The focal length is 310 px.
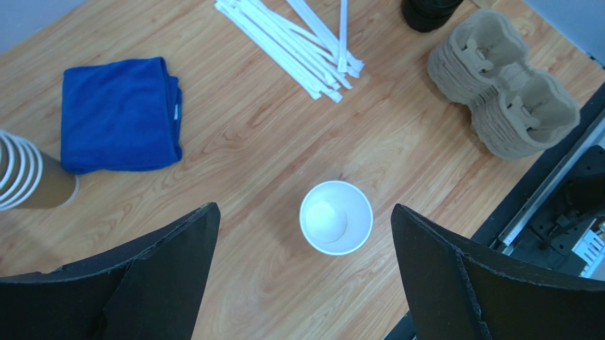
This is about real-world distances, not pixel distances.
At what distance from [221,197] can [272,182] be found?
0.078m

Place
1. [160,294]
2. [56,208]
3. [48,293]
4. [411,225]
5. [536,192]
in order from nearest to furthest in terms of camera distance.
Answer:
[48,293] → [160,294] → [411,225] → [56,208] → [536,192]

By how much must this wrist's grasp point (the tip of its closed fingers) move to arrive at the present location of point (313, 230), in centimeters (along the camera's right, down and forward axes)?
(1.0, 6.5, 29.9)

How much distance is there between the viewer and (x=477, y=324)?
0.246 feet

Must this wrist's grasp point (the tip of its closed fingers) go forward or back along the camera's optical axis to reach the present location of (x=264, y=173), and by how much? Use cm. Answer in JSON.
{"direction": "forward", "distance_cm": 31.5}

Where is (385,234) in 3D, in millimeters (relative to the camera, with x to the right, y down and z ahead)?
(118, 92, 460)

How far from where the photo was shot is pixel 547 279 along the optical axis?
0.210 ft

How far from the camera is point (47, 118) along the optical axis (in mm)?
455

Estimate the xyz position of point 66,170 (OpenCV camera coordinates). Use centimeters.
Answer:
(-32.4, -0.3, 41.0)

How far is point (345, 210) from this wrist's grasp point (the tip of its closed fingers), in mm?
305

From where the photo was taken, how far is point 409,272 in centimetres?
12.4

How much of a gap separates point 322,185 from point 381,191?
0.138 m

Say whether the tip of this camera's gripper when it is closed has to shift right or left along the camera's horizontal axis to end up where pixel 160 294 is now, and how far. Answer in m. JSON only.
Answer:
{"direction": "left", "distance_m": 0.043}

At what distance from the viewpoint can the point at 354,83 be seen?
0.511 metres

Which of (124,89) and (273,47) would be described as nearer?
(124,89)

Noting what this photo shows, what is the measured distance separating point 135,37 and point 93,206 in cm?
27.7

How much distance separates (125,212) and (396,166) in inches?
16.11

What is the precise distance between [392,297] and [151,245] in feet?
1.373

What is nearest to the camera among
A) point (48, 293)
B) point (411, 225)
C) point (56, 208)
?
point (48, 293)

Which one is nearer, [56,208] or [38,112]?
[56,208]

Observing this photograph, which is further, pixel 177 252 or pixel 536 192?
pixel 536 192

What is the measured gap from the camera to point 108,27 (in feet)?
1.628

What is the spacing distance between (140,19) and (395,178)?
492 mm

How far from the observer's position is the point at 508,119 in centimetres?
40.9

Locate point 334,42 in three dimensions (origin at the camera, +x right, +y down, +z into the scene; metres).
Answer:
(0.046, -0.219, 0.515)

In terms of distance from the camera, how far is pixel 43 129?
1.480 feet

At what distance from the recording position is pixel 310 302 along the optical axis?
429 millimetres
